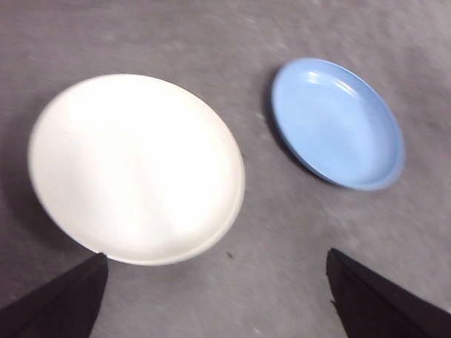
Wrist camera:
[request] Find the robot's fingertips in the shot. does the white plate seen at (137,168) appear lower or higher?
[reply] Higher
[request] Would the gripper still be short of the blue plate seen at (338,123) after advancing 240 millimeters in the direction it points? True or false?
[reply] True
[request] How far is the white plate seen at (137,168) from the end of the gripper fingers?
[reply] 244 millimeters
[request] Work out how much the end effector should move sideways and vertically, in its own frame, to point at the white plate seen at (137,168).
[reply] 85 millimeters to the left, then 41 millimeters down
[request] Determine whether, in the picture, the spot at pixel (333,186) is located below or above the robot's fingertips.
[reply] Above
